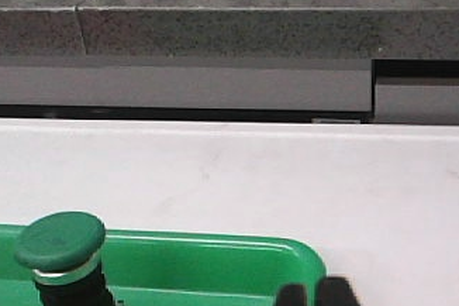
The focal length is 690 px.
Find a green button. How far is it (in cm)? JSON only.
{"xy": [59, 241], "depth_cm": 30.0}
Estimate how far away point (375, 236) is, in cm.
42.6
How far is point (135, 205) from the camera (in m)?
0.469
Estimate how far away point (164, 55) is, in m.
0.537
